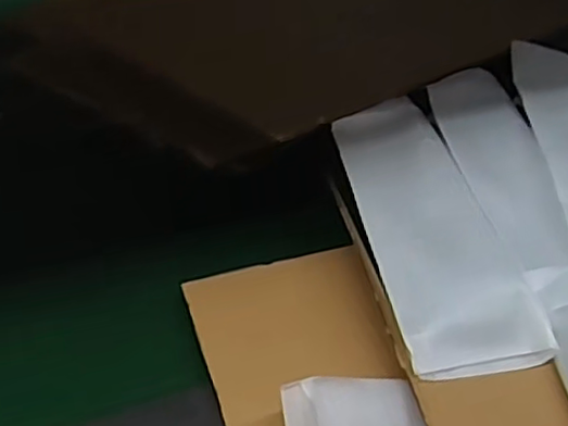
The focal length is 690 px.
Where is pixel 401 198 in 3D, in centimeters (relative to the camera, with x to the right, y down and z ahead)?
(8.7, -1.1, 51.5)

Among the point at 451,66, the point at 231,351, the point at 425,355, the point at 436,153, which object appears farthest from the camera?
the point at 451,66

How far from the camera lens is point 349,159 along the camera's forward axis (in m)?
0.55

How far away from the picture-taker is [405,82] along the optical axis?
2.026 feet

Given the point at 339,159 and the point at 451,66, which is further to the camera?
the point at 451,66

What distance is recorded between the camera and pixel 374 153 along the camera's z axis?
0.55 metres

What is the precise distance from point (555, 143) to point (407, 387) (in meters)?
0.24

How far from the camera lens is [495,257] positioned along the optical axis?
19.34 inches

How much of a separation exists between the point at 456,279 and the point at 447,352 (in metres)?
0.05

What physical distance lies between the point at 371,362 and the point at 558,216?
0.584 feet

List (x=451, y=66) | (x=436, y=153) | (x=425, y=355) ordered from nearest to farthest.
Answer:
(x=425, y=355)
(x=436, y=153)
(x=451, y=66)

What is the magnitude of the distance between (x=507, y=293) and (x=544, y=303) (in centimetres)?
2.4

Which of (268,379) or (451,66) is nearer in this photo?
(268,379)

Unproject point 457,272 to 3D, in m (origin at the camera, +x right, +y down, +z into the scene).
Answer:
(0.120, 0.041, 0.482)

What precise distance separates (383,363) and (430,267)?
7.3cm

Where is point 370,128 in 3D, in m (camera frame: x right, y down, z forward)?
(0.071, -0.069, 0.568)

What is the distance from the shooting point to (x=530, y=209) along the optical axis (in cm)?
52.6

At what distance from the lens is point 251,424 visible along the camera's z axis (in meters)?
0.45

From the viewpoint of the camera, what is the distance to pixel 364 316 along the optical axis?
1.681 feet

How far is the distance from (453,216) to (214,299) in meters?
0.19

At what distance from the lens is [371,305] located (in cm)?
51.5

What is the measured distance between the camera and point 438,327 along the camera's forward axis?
46.0 centimetres

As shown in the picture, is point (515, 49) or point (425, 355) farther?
point (515, 49)
